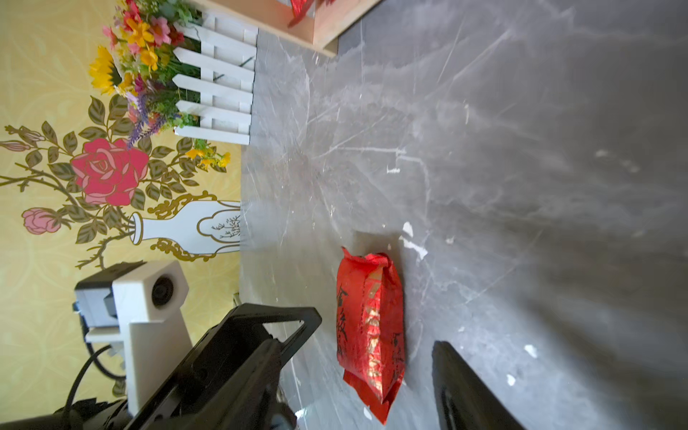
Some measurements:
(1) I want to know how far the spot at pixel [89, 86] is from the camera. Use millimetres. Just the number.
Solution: 442
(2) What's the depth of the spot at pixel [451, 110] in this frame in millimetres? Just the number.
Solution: 133
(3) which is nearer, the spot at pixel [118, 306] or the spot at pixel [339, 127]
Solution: spot at pixel [118, 306]
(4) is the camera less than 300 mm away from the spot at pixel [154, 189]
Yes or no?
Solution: No
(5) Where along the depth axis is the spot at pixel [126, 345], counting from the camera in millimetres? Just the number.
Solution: 147
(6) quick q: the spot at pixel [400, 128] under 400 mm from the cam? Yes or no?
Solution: Yes
